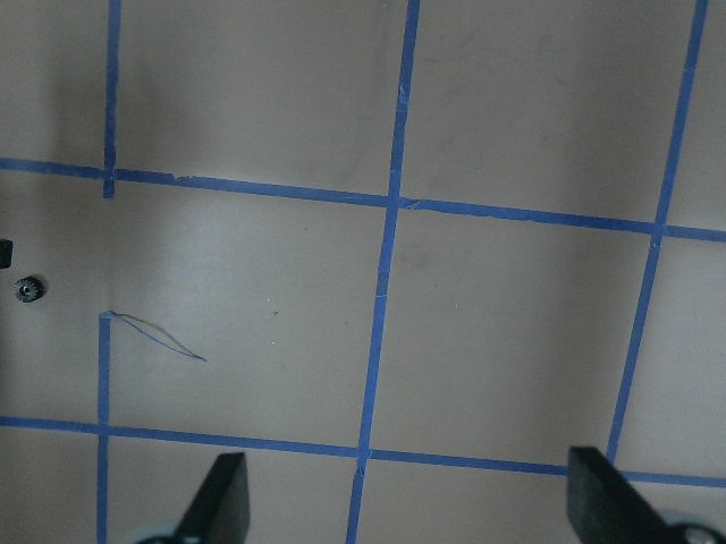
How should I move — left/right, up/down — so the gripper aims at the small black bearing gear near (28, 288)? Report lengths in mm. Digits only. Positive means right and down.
-309, -10

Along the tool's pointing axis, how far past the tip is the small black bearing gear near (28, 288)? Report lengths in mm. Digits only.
304

